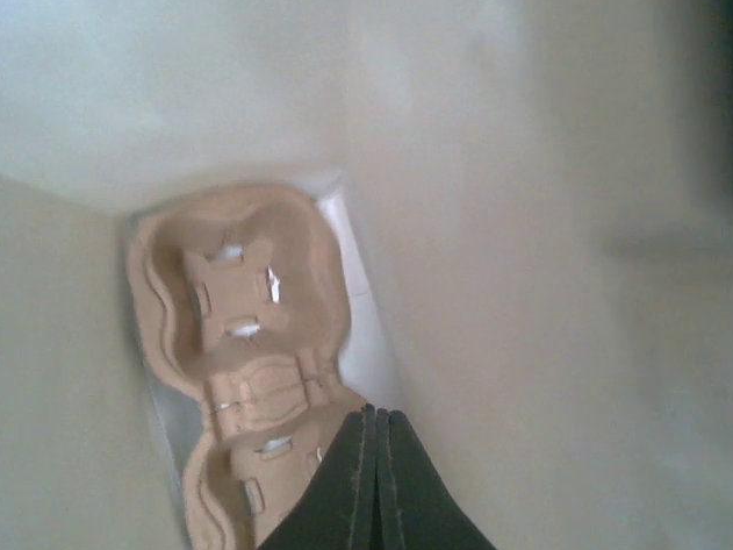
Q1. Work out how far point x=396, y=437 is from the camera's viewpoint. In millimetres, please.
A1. 79mm from the camera.

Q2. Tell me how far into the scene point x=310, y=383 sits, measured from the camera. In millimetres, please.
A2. Its depth is about 240mm.

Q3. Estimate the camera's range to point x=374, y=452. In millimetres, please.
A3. About 75mm.

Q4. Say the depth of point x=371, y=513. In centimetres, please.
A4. Approximately 6.0cm.

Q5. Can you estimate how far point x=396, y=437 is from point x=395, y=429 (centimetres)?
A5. It's about 0.3cm.

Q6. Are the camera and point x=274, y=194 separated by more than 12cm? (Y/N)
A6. Y

